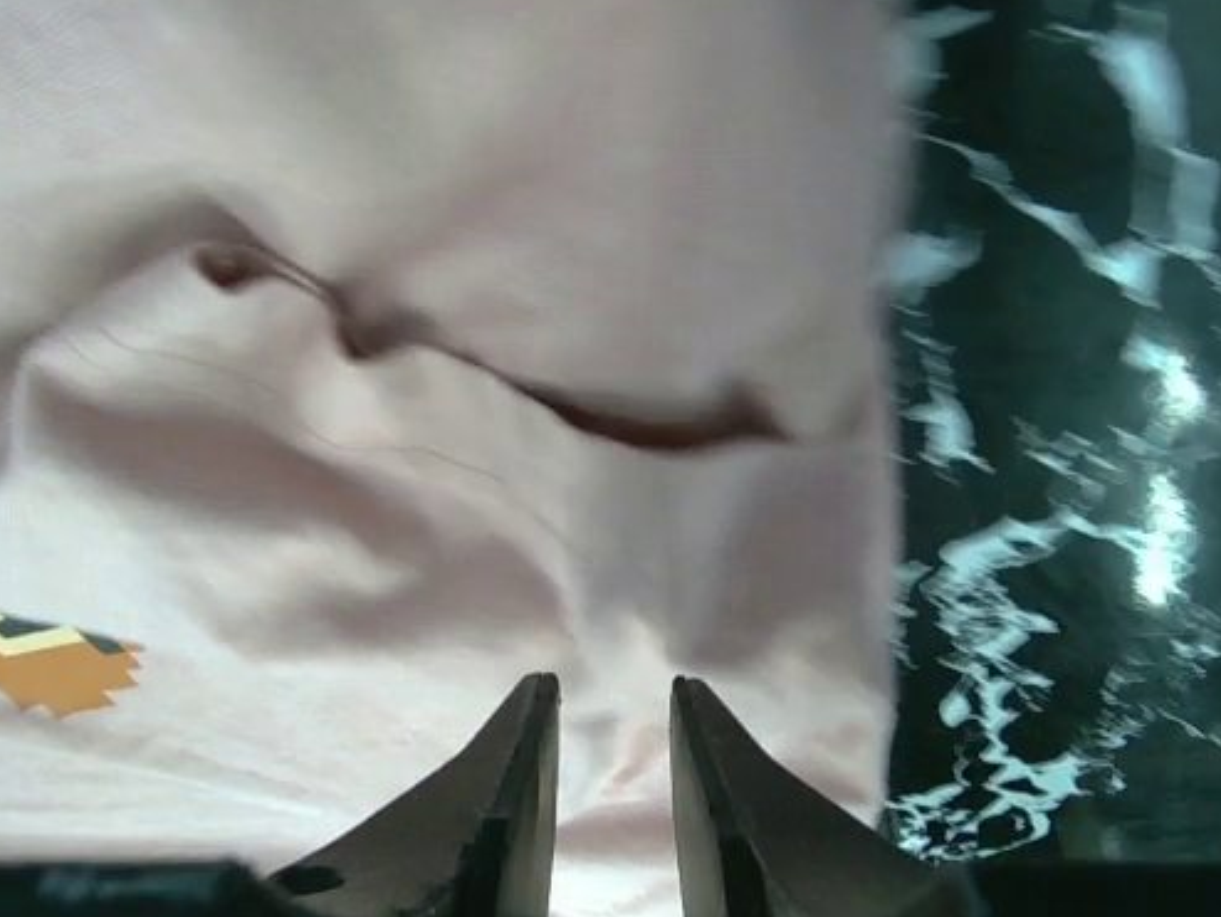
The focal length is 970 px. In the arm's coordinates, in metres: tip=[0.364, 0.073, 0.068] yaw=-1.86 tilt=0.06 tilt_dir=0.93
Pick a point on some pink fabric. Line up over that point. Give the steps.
Pink fabric: at (621, 179)
Where the gripper would land: (621, 564)
Offset right in the image ≈ 0.000 m
Offset up in the image ≈ 0.064 m
Image right, in the arm's axes = (cos(yaw), sin(yaw)) = (cos(-1.86), sin(-1.86)) = (-0.285, -0.958)
Image up, in the arm's axes = (-sin(yaw), cos(yaw)) = (0.958, -0.285)
Move = offset right · image right + offset up · image up = 0.000 · (-0.285, -0.958) + 0.064 · (0.958, -0.285) = (0.061, -0.018) m
New position = tip + move = (0.364, 0.073) + (0.061, -0.018) = (0.425, 0.055) m
Length of the move = √(0.061² + (-0.018)²) = 0.064 m
Lined up already (within 0.02 m)? 0.064 ≥ 0.02, so no
